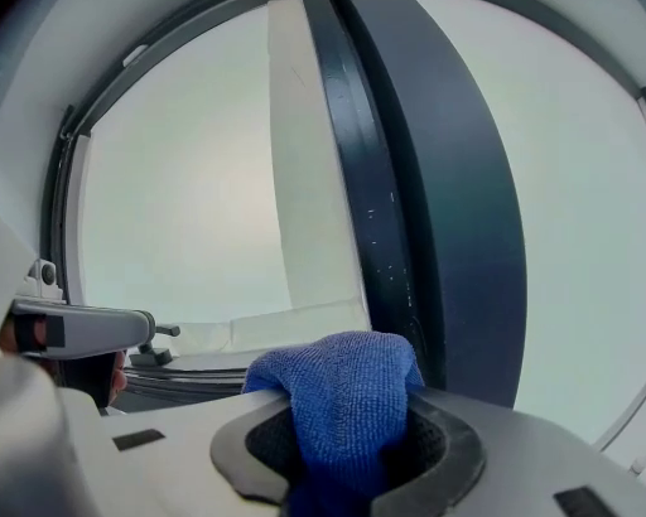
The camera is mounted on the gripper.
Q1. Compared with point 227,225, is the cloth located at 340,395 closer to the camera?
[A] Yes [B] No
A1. [A] Yes

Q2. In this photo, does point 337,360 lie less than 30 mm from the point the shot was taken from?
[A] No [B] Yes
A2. [A] No

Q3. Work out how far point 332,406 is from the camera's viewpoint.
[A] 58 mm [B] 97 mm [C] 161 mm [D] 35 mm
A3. [A] 58 mm

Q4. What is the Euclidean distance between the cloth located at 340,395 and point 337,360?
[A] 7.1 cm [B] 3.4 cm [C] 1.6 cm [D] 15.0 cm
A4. [C] 1.6 cm

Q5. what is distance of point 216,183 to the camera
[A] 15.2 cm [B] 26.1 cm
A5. [B] 26.1 cm

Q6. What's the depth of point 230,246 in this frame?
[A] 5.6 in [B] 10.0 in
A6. [B] 10.0 in

